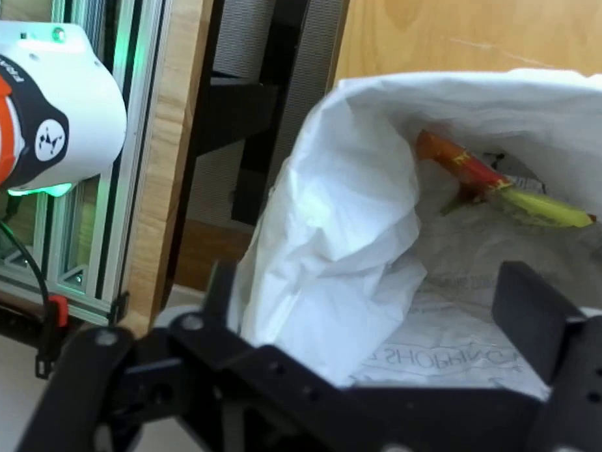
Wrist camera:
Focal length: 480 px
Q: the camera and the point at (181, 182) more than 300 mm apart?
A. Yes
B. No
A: A
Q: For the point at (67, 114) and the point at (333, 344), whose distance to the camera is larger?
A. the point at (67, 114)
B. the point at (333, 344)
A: A
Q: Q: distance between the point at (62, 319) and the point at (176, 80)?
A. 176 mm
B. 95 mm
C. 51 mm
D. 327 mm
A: D
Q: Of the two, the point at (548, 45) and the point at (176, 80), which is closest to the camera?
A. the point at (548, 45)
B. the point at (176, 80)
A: A
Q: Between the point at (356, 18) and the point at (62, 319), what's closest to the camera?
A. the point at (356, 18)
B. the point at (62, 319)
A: A
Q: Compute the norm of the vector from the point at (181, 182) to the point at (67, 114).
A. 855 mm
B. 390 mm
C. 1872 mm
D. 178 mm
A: D
